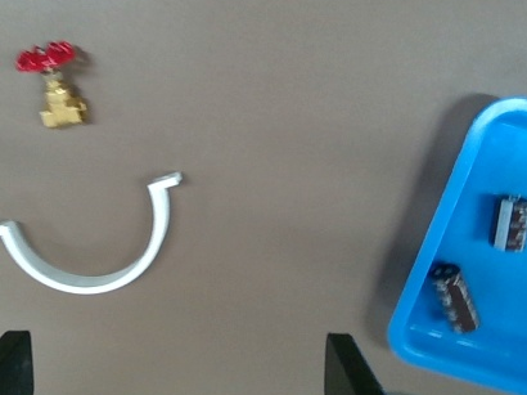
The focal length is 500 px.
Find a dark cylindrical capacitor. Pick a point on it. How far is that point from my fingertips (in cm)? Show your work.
Where the fingertips would meet: at (178, 360), depth: about 16.4 cm
Dark cylindrical capacitor: at (446, 275), depth: about 46.1 cm
Forward = object depth - fingertip depth = 46.1 - 16.4 = 29.7 cm
Right of the fingertips: about 23.1 cm
Down from the fingertips: about 3.5 cm
Straight-line distance = sqrt(forward^2 + right^2 + down^2) = sqrt(29.7^2 + 23.1^2 + 3.5^2) = 37.8 cm
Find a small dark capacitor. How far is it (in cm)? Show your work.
Location: (512, 216)
Edges: (507, 250), (515, 198)
Apparent size = sqrt((515 - 507)^2 + (250 - 198)^2) = 53 px
Physical size: about 4.8 cm
Depth = focal length * physical size / apparent size = 500 * 4.8 / 53 = 45.3 cm
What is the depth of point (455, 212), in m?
0.470
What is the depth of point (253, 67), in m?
0.453
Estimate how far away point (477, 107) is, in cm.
45.0
